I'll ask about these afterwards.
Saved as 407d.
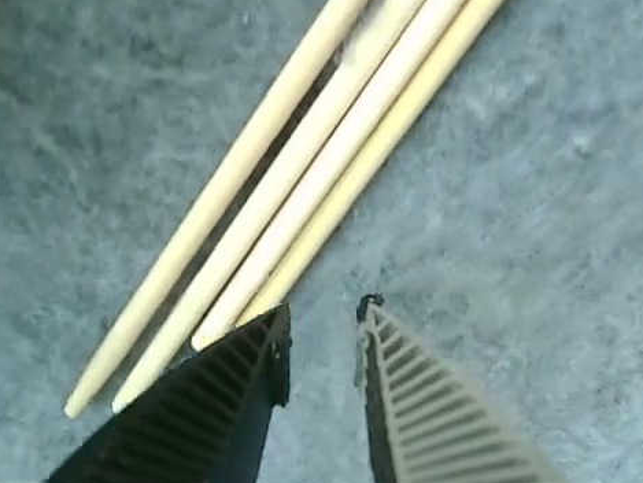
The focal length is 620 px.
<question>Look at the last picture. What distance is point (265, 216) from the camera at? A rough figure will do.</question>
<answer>12 centimeters</answer>
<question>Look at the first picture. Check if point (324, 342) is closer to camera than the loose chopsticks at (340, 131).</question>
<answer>no</answer>
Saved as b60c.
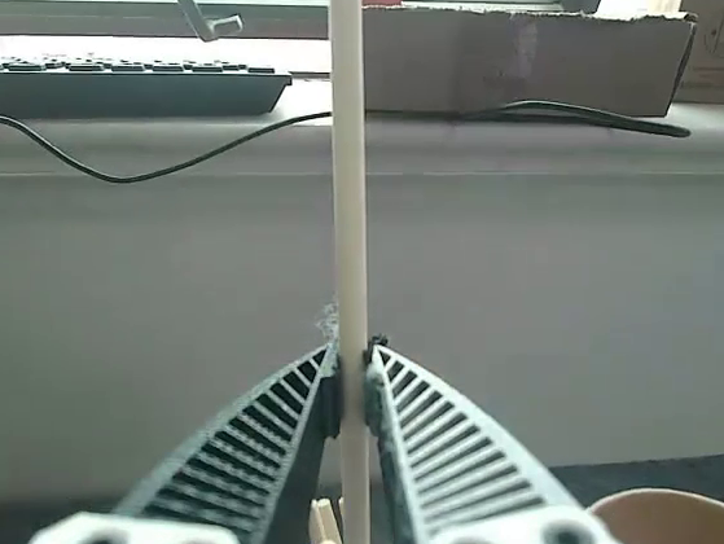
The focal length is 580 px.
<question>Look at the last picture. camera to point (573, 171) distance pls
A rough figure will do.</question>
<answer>35 centimeters</answer>
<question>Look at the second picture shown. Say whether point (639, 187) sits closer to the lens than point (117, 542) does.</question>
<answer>no</answer>
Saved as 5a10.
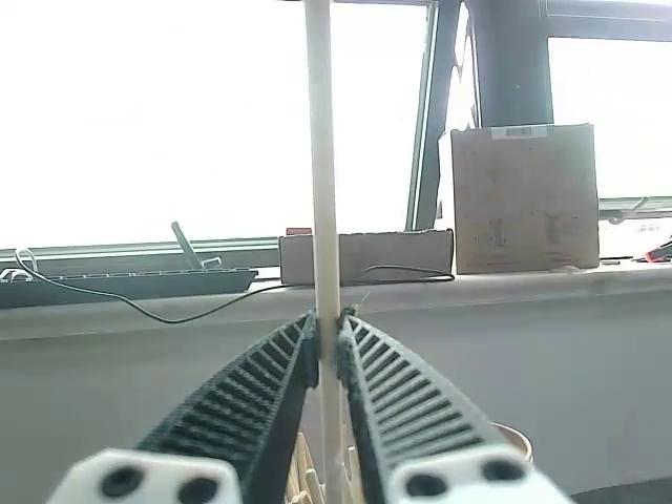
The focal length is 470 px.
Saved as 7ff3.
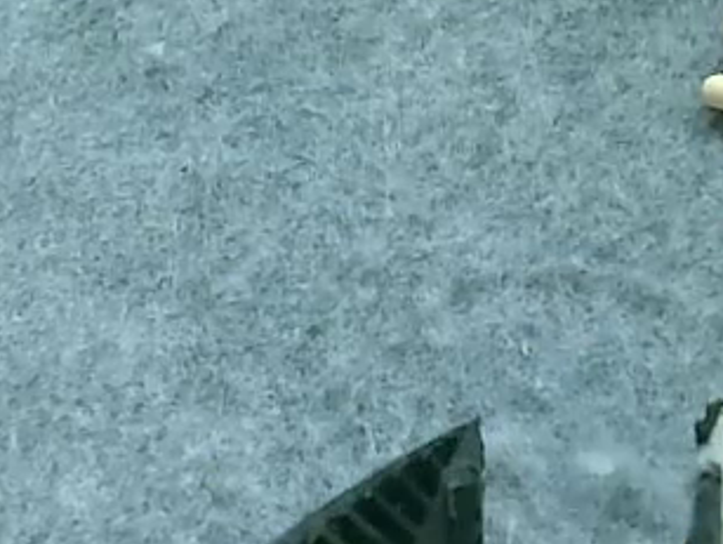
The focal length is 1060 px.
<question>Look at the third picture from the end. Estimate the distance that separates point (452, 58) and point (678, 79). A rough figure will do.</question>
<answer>12 centimeters</answer>
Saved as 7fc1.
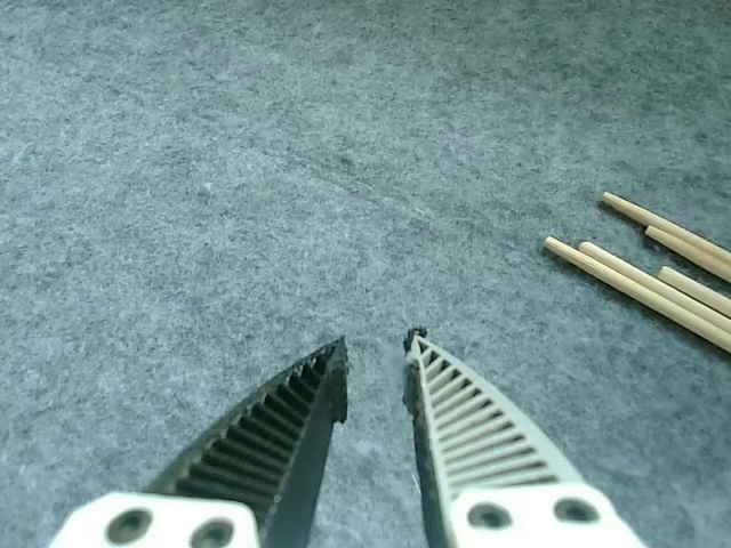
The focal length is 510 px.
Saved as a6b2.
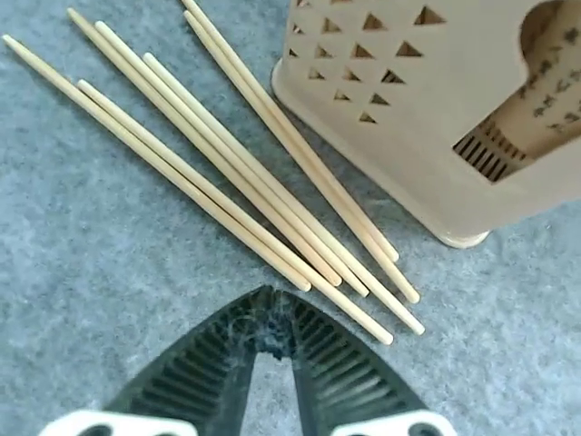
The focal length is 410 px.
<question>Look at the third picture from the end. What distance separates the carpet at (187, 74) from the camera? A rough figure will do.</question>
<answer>22 centimeters</answer>
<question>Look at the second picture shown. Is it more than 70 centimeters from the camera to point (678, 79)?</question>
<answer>no</answer>
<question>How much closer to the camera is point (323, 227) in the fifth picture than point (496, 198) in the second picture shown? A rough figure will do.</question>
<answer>16 centimeters</answer>
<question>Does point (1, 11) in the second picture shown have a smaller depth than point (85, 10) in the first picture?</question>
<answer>no</answer>
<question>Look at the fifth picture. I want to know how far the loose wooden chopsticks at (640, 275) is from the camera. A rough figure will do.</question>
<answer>19 centimeters</answer>
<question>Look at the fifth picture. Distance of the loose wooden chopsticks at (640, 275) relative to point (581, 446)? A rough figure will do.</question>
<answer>7 centimeters</answer>
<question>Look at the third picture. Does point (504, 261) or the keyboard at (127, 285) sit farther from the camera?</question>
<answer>point (504, 261)</answer>
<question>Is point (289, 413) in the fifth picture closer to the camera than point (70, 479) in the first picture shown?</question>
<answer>no</answer>
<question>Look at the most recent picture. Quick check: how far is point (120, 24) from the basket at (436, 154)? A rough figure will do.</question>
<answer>18 centimeters</answer>
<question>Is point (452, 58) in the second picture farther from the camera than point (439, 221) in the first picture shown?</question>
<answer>yes</answer>
